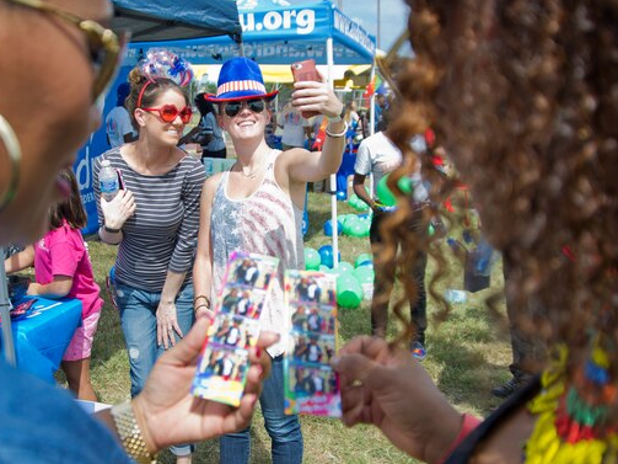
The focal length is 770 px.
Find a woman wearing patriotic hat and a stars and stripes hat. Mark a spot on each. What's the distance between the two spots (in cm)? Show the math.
Woman wearing patriotic hat: pixel (261, 230), depth ≈ 260.2 cm
Stars and stripes hat: pixel (240, 81), depth ≈ 285.4 cm
Offset across the image ≈ 55.0 cm
Depth offset = 285.4 - 260.2 = 25.2 cm
Straight-line distance = √(offset across the image² + depth offset²) = √(55.0² + 25.2²) = 60.5 cm
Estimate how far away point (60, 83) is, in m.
1.00
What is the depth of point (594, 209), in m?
0.98
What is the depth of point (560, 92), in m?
0.97
